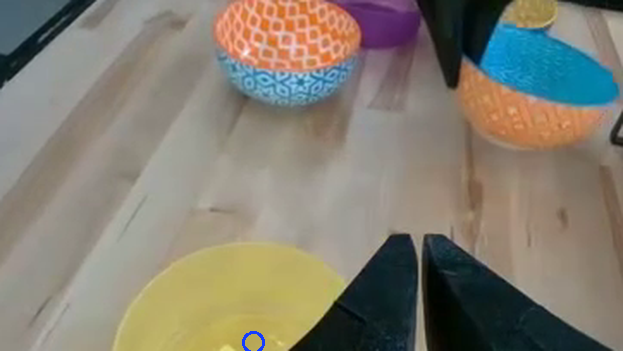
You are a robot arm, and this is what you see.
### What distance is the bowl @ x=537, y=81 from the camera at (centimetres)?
46.2

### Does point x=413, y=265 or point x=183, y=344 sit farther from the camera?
point x=183, y=344

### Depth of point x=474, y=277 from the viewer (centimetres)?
8.4

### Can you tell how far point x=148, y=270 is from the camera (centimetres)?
34.9

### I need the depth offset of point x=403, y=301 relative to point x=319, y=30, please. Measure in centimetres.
-42.0

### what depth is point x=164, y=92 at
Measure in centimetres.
47.4

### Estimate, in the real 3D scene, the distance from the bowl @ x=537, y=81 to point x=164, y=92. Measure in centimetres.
31.1

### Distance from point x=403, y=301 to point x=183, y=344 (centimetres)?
25.9

